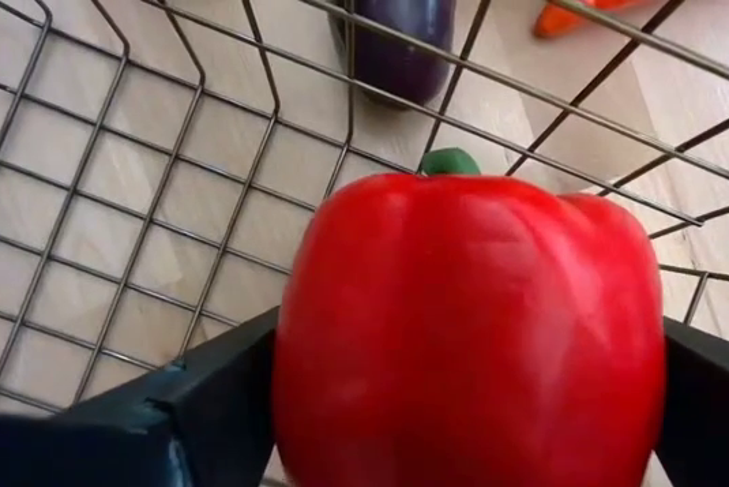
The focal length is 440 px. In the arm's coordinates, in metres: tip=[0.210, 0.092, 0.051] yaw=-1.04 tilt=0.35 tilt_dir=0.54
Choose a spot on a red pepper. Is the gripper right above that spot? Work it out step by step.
Red pepper: pixel (468, 334)
Spot straight below the gripper: (467, 321)
Offset right in the image ≈ -0.004 m
Offset up in the image ≈ 0.007 m (as if seen from straight overhead; perspective puts the point's pixel below the landing spot)
Image right, in the arm's axes = (cos(yaw), sin(yaw)) = (cos(-1.04), sin(-1.04)) = (0.506, -0.862)
Image up, in the arm's axes = (-sin(yaw), cos(yaw)) = (0.862, 0.506)
Move = offset right × image right + offset up × image up = -0.004 × (0.506, -0.862) + 0.007 × (0.862, 0.506) = (0.004, 0.007) m
Target = tip + move = (0.210, 0.092) + (0.004, 0.007) = (0.214, 0.099) m
Distance to move = √(0.004² + 0.007²) = 0.008 m
Lined up (within 0.02 m)? 0.008 < 0.02, so yes
